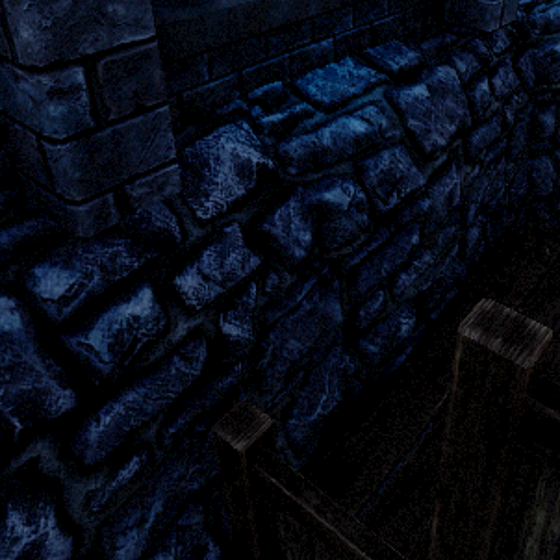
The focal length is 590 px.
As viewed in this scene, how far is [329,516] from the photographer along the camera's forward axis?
2.27 m

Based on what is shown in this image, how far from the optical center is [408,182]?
339 centimetres

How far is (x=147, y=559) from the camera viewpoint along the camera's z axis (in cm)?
281

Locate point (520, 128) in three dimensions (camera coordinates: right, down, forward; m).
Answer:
(1.97, -1.23, 4.50)

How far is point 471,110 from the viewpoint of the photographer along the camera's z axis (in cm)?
381

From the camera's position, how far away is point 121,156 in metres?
2.21

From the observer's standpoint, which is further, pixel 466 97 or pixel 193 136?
pixel 466 97

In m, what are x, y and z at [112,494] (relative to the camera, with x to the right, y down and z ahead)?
(-0.57, 0.75, 2.55)

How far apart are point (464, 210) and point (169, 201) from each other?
2.31m

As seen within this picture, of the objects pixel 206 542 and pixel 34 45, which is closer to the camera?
pixel 34 45

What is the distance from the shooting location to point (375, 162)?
10.5ft

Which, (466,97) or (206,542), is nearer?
(206,542)

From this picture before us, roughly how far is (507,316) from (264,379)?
6.42 feet

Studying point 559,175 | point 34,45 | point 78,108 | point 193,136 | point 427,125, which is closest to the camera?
point 34,45

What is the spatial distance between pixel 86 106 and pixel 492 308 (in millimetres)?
1474

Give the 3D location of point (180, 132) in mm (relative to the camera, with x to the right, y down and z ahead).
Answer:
(-456, -717, 2892)

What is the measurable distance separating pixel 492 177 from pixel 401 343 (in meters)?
1.49

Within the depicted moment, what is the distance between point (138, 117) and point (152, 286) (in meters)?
0.69

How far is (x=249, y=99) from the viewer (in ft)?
10.0

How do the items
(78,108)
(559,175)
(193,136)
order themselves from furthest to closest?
(559,175), (193,136), (78,108)

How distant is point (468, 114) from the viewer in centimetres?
372

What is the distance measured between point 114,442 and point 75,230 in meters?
0.78

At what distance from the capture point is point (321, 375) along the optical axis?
135 inches
